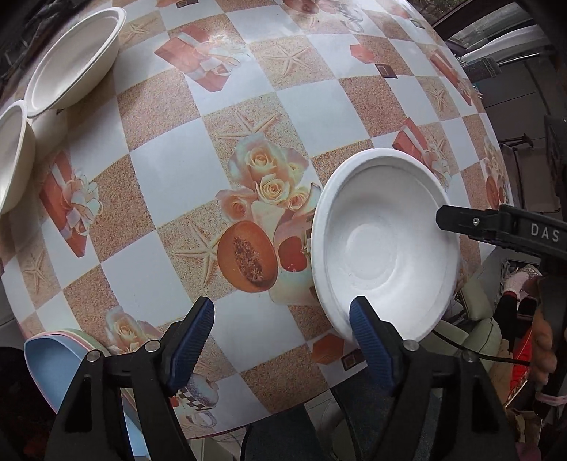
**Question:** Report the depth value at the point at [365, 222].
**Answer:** 172 mm

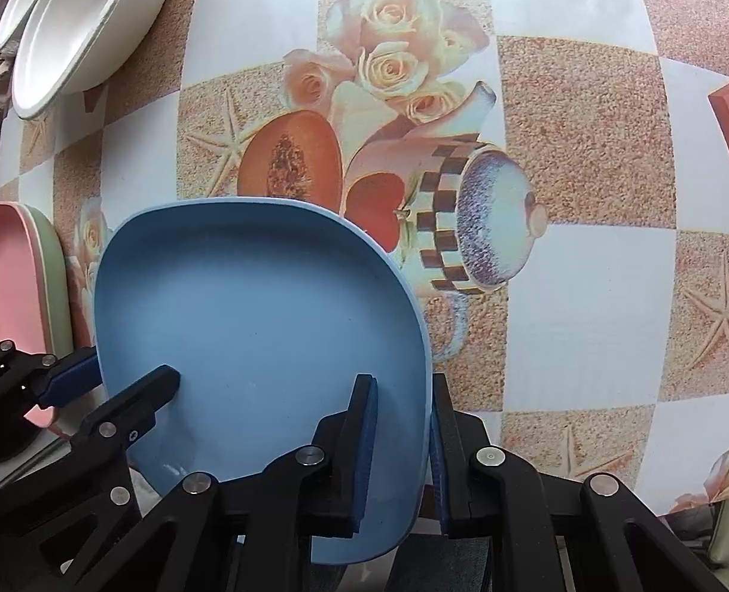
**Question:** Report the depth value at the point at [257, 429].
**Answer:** 144 mm

